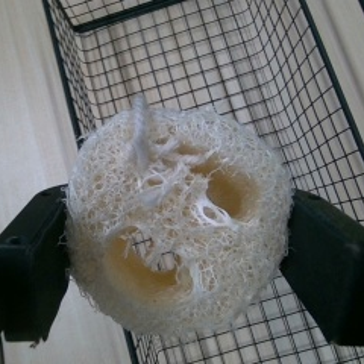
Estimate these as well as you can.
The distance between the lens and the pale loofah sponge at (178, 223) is 71 millimeters.
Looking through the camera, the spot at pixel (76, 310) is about 245 millimeters away.
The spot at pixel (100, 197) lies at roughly 70 millimeters from the camera.
